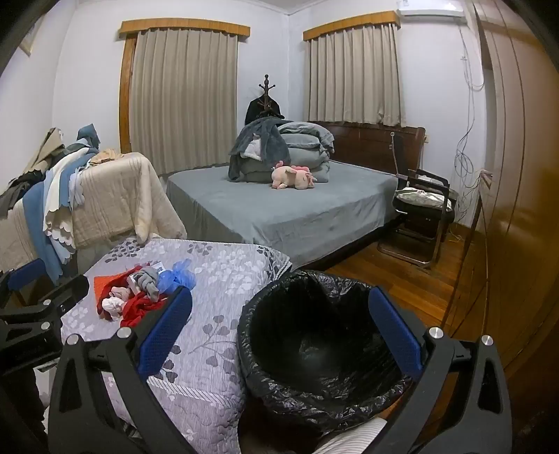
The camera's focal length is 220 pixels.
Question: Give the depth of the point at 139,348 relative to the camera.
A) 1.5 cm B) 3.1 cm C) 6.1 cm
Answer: C

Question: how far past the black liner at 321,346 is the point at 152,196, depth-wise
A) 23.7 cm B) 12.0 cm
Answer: A

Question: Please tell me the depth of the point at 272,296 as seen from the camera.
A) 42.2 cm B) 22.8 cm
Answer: A

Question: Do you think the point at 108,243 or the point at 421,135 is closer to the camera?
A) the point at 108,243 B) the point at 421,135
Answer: A

